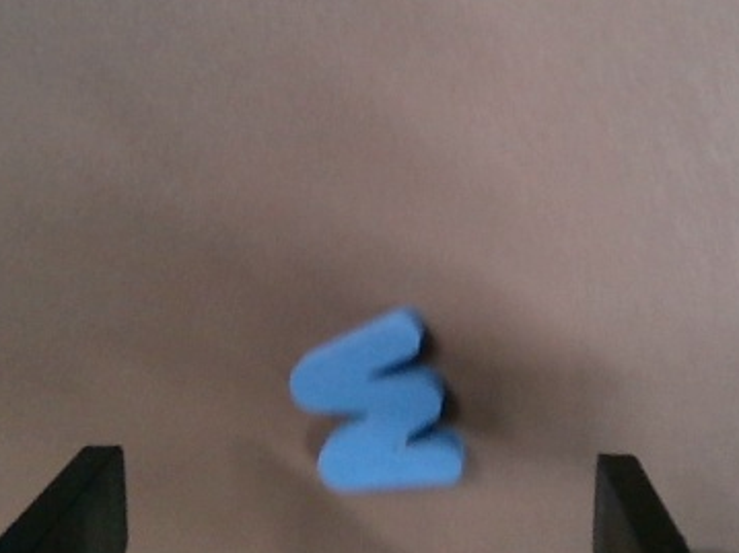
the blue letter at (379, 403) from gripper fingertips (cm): 2
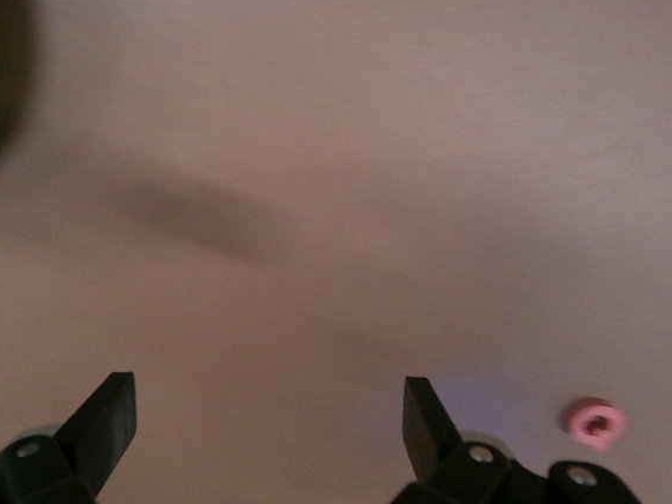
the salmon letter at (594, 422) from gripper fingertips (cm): 26
